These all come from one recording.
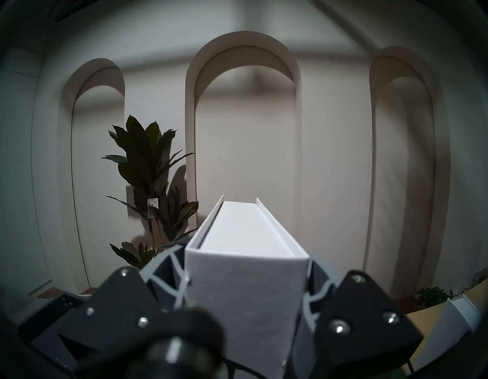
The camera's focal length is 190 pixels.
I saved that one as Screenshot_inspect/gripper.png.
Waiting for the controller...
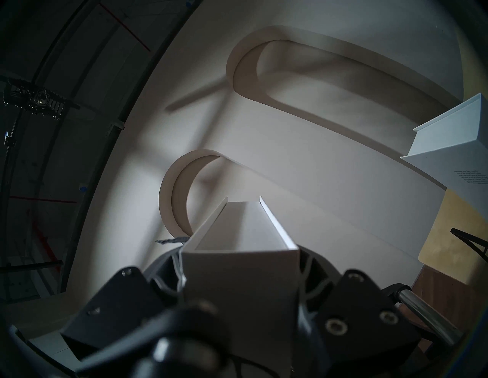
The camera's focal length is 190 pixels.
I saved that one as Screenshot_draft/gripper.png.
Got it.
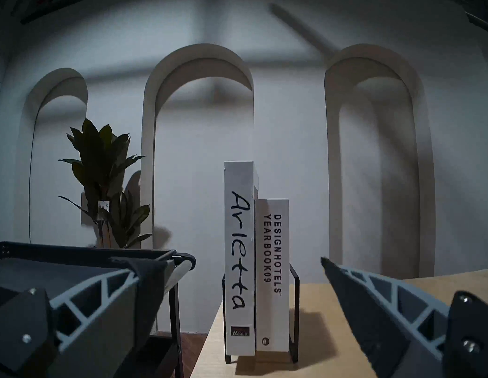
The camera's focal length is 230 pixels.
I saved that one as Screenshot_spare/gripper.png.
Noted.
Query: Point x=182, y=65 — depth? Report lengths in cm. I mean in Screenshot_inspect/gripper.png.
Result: 121 cm.
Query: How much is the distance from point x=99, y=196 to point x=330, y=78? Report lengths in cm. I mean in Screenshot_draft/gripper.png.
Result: 254 cm.
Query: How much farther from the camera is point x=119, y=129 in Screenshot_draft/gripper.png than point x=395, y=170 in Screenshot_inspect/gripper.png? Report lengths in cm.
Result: 49 cm.
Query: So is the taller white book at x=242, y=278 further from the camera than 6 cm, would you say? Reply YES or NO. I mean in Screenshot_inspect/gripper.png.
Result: YES.
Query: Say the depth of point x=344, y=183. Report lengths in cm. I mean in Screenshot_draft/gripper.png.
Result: 119 cm.
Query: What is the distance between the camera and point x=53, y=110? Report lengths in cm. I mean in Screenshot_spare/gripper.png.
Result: 186 cm.
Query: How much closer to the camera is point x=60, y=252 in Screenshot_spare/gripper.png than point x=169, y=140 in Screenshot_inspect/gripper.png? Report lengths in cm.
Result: 46 cm.
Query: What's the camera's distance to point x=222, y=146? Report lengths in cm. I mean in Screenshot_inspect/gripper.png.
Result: 145 cm.
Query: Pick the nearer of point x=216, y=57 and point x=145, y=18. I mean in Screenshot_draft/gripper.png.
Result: Point x=216, y=57.
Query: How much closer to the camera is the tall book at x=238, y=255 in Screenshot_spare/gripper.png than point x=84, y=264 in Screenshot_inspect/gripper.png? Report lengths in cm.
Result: 138 cm.
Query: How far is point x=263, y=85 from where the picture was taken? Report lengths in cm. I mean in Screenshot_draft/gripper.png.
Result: 162 cm.
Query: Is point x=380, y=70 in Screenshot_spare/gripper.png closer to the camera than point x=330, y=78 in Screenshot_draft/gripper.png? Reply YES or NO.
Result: NO.
